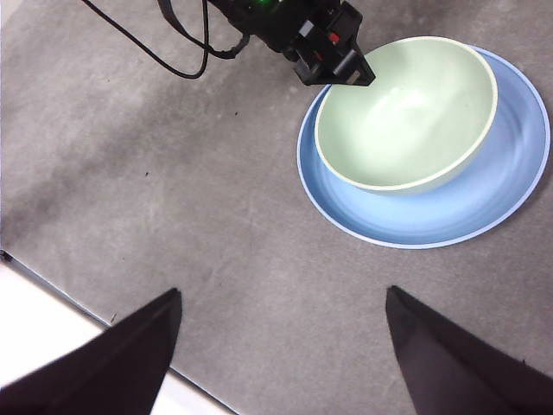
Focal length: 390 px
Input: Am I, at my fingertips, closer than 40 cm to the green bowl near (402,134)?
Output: yes
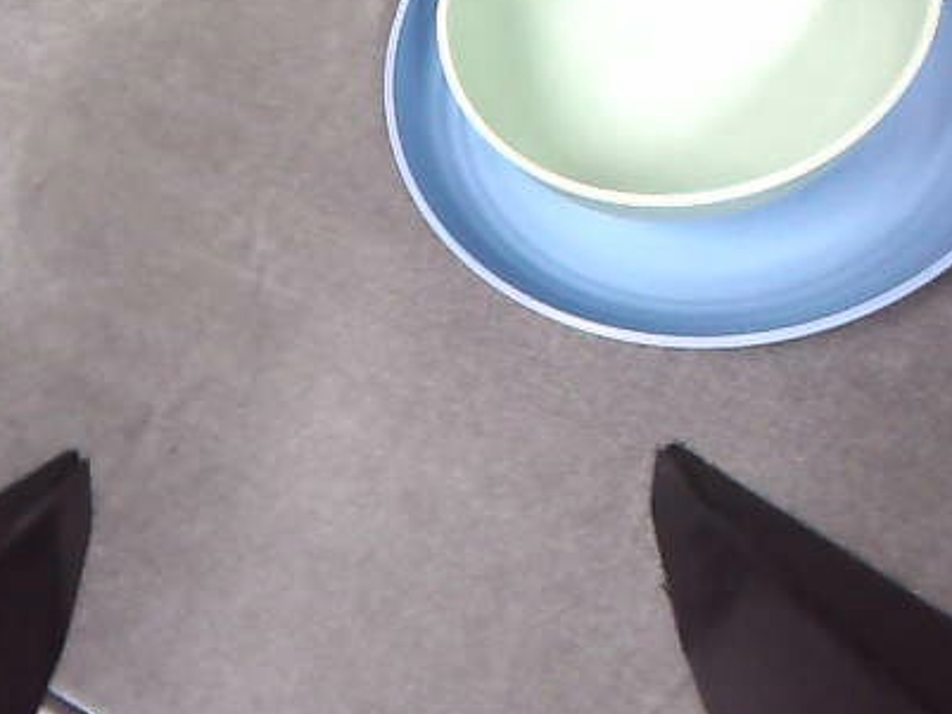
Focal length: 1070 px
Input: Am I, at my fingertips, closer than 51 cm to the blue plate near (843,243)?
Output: yes
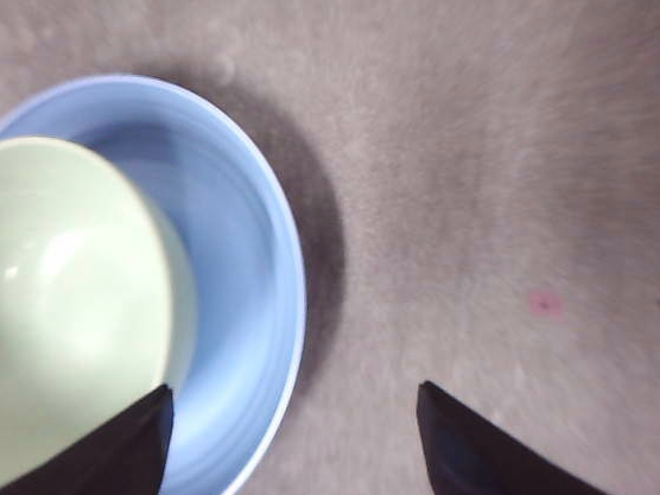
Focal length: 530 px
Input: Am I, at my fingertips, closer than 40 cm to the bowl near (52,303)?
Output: yes
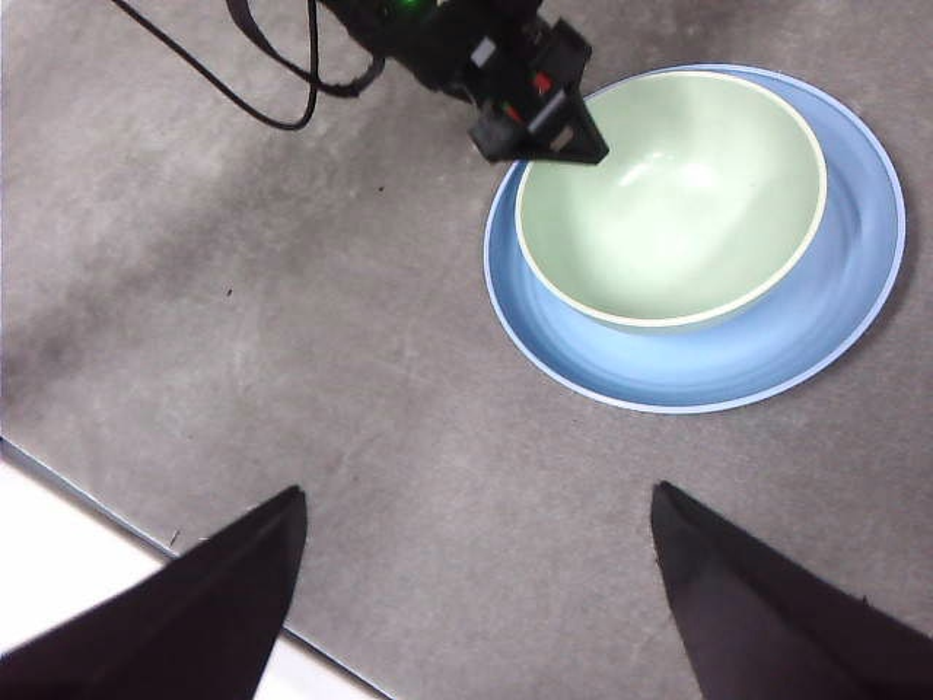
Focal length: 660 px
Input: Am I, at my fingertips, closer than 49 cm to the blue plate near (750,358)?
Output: yes
